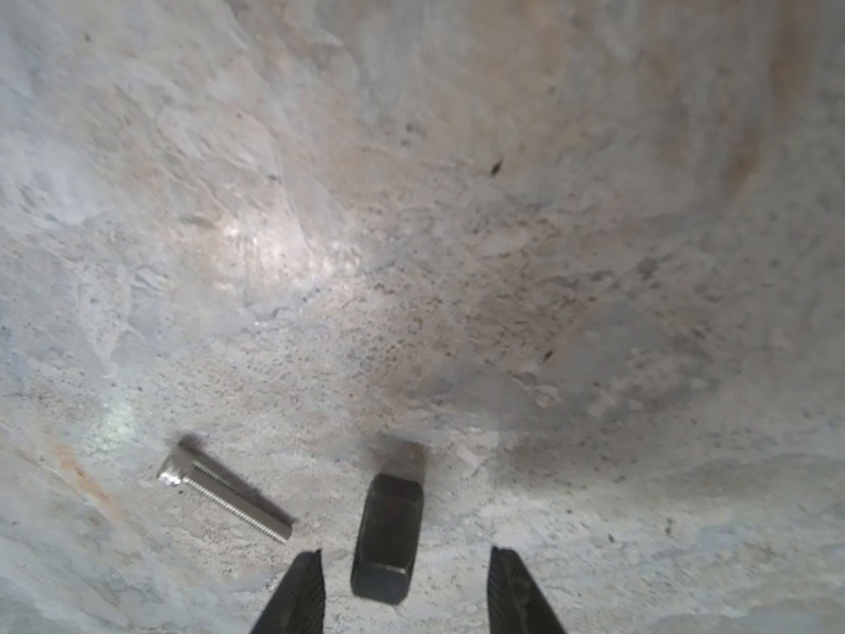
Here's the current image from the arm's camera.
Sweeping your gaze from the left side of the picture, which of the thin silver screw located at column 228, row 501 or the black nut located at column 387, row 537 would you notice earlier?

The thin silver screw.

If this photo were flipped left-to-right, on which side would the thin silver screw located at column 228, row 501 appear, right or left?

Right.

